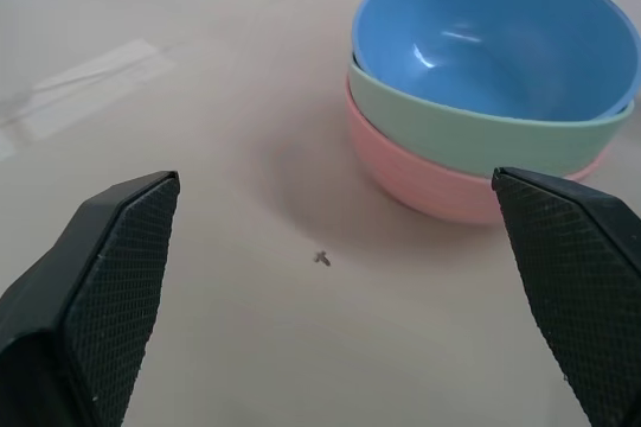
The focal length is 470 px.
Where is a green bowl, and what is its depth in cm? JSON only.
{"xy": [473, 142], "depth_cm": 19.6}
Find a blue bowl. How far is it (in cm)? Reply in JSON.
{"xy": [491, 36], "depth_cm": 29.0}
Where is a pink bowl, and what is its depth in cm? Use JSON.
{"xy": [449, 195], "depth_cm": 21.9}
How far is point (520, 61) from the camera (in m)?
0.281
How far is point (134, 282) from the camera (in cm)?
7.6
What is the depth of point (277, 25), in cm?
44.1
